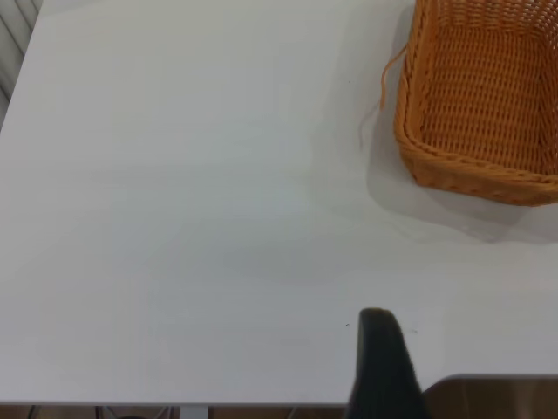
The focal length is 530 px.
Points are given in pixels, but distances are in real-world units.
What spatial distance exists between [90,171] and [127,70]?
0.139 m

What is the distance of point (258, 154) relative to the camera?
0.571 meters

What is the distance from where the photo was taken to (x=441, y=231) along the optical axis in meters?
0.534

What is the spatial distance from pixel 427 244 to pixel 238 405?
9.24 inches

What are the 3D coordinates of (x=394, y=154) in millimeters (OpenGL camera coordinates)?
(118, 66, -575)

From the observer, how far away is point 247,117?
594mm

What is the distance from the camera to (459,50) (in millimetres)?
641

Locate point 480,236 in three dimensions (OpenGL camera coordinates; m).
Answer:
(0.194, -0.020, -0.532)

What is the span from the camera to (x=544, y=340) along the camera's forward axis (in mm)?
483

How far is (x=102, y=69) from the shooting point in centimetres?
62.0

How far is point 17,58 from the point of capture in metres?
0.648

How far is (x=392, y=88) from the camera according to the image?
24.28 inches

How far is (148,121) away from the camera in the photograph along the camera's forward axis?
588mm

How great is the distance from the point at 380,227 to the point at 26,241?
0.345 meters

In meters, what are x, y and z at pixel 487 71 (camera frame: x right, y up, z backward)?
(0.235, 0.168, -0.625)

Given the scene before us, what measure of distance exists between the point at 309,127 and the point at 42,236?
295mm

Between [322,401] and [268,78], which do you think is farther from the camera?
[268,78]

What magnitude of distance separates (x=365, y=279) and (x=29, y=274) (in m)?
0.316

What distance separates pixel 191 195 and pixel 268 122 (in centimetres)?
12.2

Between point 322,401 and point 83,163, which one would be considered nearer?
point 322,401
